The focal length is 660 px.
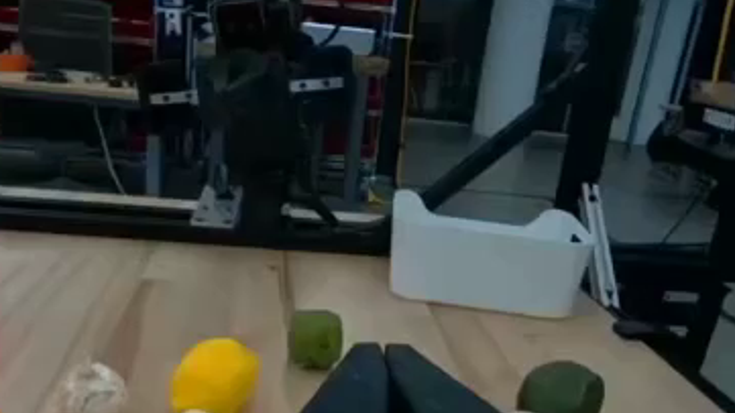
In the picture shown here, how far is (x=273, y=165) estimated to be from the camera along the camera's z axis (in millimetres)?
733

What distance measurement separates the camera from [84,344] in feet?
1.597

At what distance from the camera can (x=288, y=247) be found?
2.492ft

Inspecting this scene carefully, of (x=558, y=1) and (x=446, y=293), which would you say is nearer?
(x=446, y=293)

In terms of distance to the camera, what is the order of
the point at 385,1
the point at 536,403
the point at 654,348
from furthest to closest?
the point at 385,1 → the point at 654,348 → the point at 536,403

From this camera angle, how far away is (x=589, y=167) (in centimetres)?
78.4

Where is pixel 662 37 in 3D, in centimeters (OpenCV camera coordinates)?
(197.3, -112.3, 462.9)

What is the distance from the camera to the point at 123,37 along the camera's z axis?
330.1 cm

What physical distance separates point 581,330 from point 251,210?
372 millimetres

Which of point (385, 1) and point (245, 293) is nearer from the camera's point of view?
point (245, 293)

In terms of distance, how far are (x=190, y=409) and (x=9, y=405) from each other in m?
0.121

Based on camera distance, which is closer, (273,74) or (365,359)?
(365,359)

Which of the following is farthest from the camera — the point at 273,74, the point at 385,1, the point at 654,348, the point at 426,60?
the point at 426,60

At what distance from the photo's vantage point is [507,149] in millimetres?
781

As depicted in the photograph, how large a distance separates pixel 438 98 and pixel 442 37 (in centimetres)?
39.9

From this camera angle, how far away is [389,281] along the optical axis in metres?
0.656

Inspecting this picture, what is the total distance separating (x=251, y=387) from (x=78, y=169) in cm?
313.4

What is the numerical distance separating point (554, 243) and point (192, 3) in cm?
221.4

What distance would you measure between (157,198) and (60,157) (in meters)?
2.717

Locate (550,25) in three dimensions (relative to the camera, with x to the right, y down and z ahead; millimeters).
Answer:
(1224, -1208, 4618)

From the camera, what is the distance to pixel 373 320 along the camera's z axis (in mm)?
597

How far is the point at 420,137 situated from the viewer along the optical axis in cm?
452.5

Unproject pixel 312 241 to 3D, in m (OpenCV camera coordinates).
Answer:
(-0.065, 0.041, 0.762)
